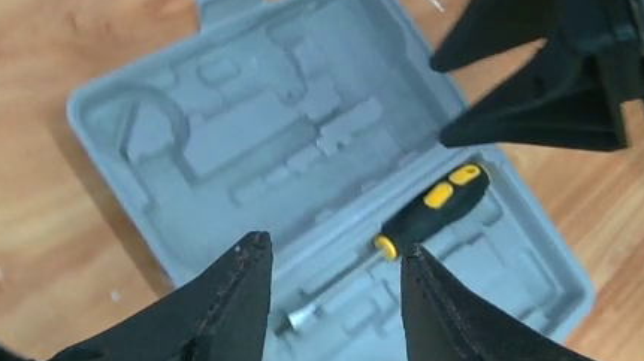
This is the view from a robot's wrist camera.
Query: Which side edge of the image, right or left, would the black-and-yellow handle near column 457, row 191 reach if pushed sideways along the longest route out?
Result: Left
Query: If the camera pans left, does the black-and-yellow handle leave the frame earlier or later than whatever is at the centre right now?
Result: Earlier
